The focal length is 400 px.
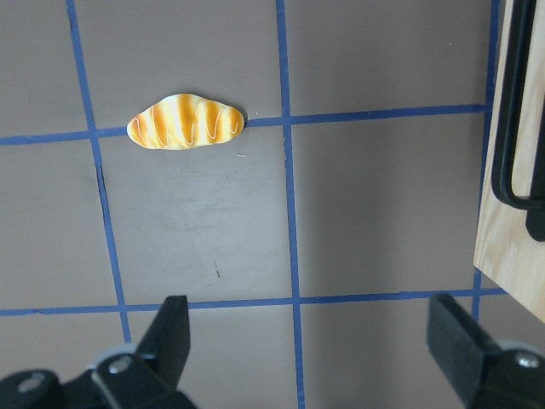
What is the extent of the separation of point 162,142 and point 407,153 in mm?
296

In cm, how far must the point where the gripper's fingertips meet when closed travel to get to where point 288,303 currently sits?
39.9

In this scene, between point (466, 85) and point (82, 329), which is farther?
point (82, 329)

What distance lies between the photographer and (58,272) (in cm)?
54.6

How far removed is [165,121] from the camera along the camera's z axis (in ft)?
1.510

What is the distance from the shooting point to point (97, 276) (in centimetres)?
54.5

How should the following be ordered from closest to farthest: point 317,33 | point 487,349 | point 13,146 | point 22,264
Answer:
1. point 487,349
2. point 317,33
3. point 13,146
4. point 22,264

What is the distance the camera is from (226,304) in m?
0.549

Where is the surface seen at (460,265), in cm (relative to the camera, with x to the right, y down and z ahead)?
(23.8, 8.2, 52.4)

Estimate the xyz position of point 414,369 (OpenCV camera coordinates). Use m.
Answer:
(0.191, 0.236, 0.565)

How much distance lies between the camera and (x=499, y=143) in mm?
239

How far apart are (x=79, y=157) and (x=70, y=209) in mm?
72

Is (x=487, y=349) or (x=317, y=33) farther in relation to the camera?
(x=317, y=33)

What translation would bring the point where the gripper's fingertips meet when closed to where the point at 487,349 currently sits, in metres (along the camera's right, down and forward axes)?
(0.045, 0.001, -0.052)

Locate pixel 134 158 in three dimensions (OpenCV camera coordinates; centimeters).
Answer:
(-18.2, -5.7, 50.2)

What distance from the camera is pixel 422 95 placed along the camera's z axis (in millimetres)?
472

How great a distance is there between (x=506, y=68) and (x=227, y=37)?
32.2 centimetres

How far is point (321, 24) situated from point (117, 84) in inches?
9.92

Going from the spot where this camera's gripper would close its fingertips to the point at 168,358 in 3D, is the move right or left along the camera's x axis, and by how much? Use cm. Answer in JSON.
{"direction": "left", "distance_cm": 4.4}

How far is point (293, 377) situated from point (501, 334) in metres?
0.296

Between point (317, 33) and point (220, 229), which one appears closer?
point (317, 33)

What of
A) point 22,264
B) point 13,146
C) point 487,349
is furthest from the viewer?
point 22,264

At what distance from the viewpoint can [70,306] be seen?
55.8cm

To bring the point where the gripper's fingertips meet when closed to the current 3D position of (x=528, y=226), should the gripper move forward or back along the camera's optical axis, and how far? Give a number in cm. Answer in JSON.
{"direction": "forward", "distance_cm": 10.8}

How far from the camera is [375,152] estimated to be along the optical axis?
0.490m

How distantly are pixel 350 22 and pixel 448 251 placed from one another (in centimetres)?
31.0

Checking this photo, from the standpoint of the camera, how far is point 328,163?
0.496 m
